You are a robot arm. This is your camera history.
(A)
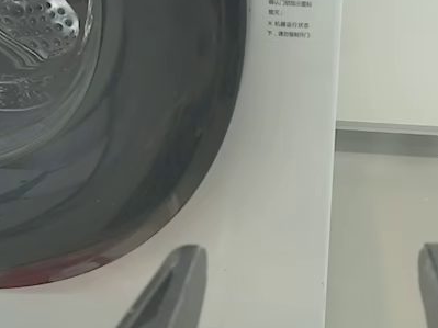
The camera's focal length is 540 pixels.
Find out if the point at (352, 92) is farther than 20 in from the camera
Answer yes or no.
Yes
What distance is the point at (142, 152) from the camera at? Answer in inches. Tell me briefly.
The point at (142, 152) sits 16.7 in from the camera.
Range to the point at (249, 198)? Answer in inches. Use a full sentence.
The camera sees the point at (249, 198) at a depth of 18.0 in.
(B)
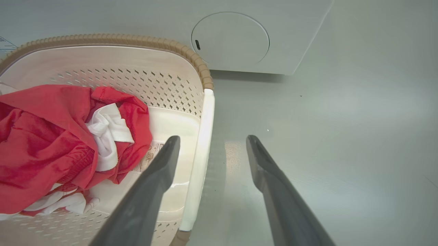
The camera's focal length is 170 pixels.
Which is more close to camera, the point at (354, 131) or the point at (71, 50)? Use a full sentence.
Of the point at (354, 131) and the point at (71, 50), nearest the camera position is the point at (71, 50).
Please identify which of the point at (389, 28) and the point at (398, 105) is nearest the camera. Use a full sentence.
Comparing how far the point at (389, 28) and the point at (398, 105) are from the camera, the nearer is the point at (398, 105).
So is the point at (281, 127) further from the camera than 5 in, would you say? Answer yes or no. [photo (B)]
Yes
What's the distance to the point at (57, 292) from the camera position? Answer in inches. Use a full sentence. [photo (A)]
Relative to the camera, the point at (57, 292) sits at a depth of 21.1 in.
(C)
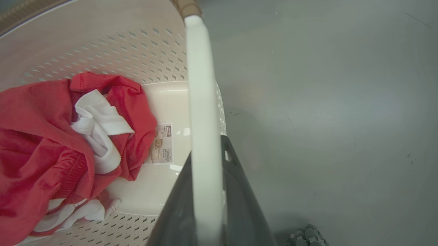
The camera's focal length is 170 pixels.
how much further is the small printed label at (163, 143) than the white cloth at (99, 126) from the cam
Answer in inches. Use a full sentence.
The extra depth of the small printed label at (163, 143) over the white cloth at (99, 126) is 1.8 in.
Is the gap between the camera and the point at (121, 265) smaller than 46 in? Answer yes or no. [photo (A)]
Yes
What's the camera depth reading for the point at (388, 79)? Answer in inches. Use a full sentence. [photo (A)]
The distance from the camera to the point at (388, 79) is 40.0 in.
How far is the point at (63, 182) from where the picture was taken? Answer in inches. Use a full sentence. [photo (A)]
The range from the camera to the point at (63, 182) is 17.8 in.
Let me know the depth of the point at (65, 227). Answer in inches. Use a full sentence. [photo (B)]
Along the camera's viewing axis, the point at (65, 227) is 7.7 in out.
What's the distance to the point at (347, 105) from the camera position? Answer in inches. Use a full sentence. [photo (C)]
Measured from the camera, the point at (347, 105) is 11.7 in away.
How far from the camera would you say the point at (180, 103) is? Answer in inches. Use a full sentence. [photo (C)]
Along the camera's viewing axis, the point at (180, 103) is 9.3 in out.
